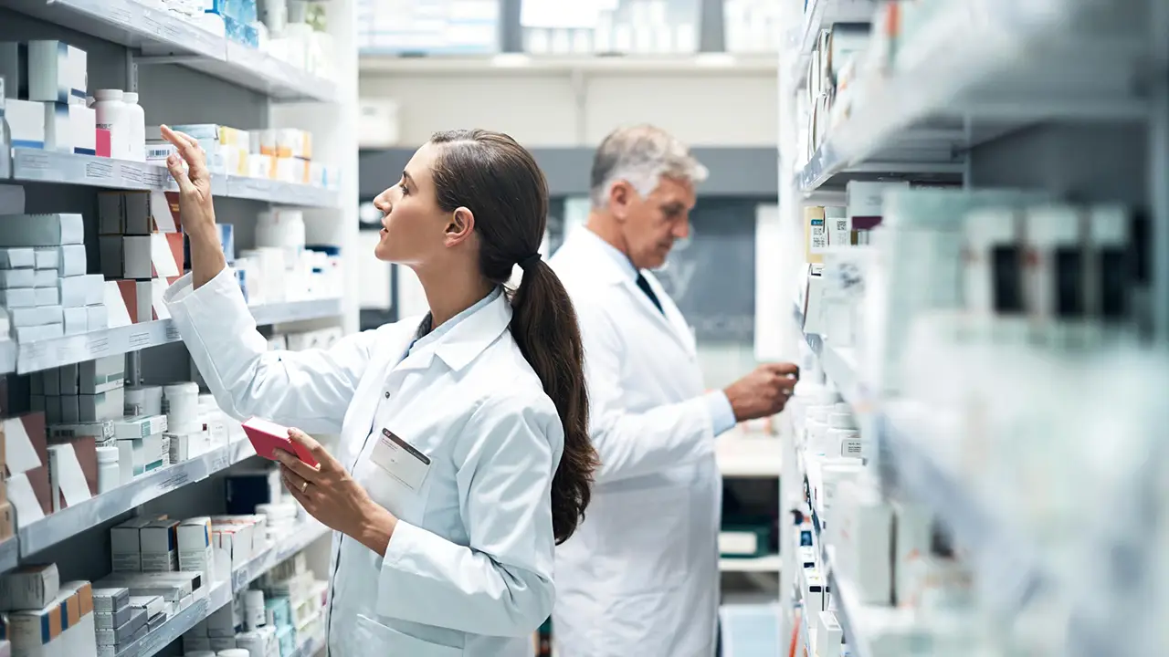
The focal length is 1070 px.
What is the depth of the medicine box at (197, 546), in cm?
245.3
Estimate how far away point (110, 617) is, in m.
2.10
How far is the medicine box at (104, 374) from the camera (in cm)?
216.2
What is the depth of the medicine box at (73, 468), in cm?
196.9
